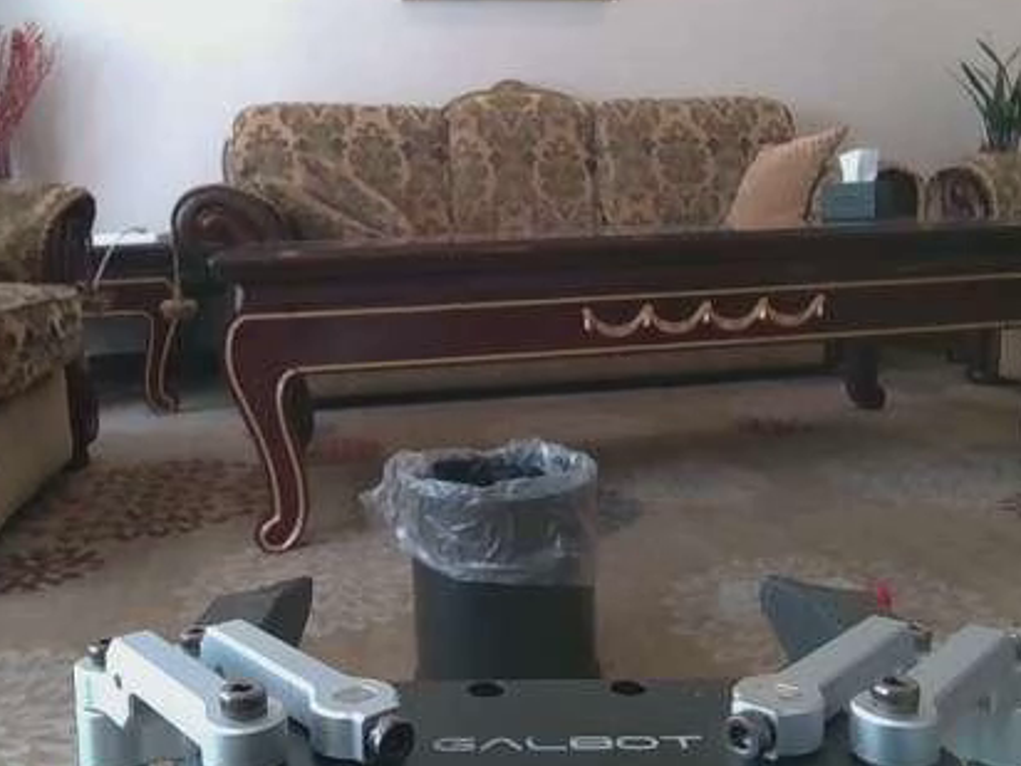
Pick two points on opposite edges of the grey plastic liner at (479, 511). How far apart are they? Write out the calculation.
Physical span ~ 25.7 cm
Opposite edges: (375, 511), (595, 511)
Apparent span = 595 - 375 = 220 px
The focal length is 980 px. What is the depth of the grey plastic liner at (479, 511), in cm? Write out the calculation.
Distance from the camera = focal length * physical span / apparent span = 980 * 25.7 / 220 = 114.5 cm
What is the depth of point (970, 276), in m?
1.829
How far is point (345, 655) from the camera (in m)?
1.278
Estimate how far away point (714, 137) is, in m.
3.568
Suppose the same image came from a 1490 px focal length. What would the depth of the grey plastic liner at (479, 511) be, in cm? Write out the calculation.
Distance from the camera = focal length * physical span / apparent span = 1490 * 25.7 / 220 = 174.1 cm
